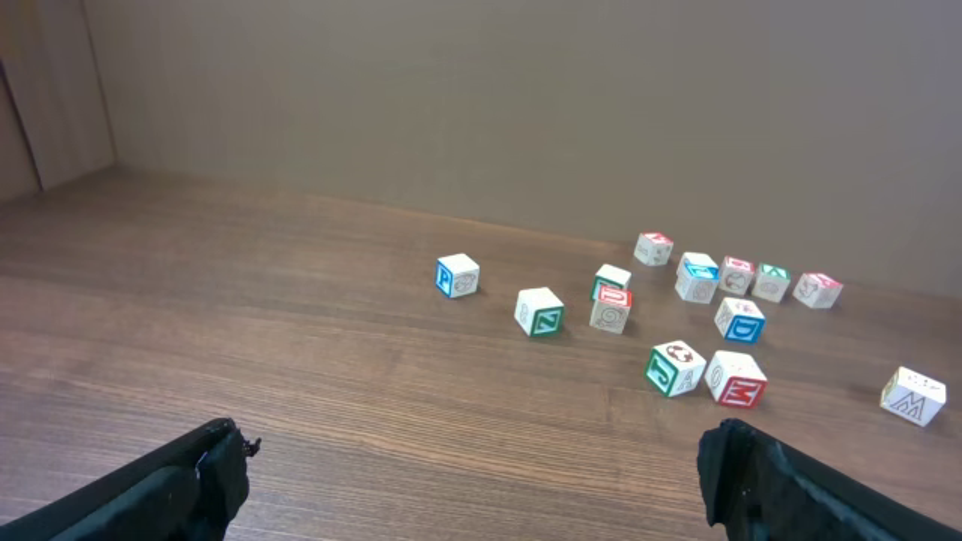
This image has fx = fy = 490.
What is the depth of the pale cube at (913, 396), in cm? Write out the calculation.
Real size ≈ 3.8 cm
Edges: (903, 418), (924, 376)
Size in the image = √((924 - 903)² + (418 - 376)²) = 47 px
Distance = focal length × real size / size in the image = 490 × 3.8 / 47 = 39.6 cm
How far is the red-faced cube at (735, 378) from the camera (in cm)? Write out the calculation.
Real size ≈ 4.1 cm
Edges: (732, 406), (738, 354)
Size in the image = √((738 - 732)² + (406 - 354)²) = 52 px
Distance = focal length × real size / size in the image = 490 × 4.1 / 52 = 38.6 cm
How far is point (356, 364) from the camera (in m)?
0.365
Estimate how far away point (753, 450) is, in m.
0.084
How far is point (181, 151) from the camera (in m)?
0.626
